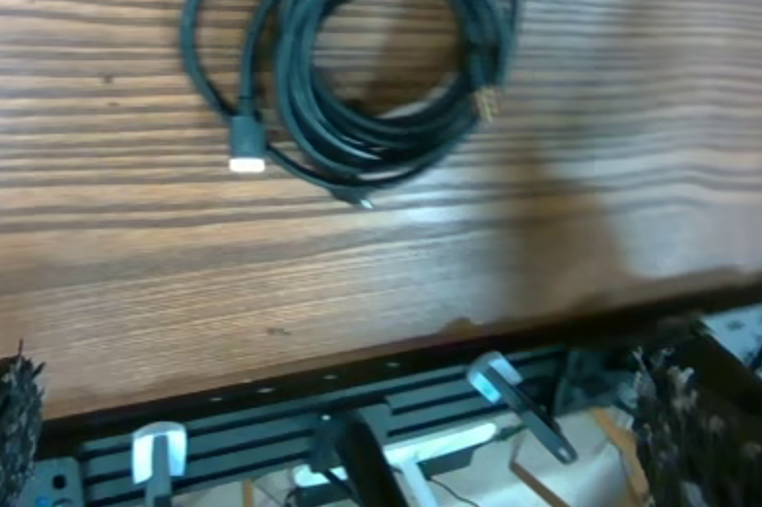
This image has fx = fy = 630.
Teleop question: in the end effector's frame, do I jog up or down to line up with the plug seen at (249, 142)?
down

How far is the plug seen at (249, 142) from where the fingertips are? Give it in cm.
approximately 18.2 cm

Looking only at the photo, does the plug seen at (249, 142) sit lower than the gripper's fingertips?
no

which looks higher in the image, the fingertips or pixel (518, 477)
the fingertips

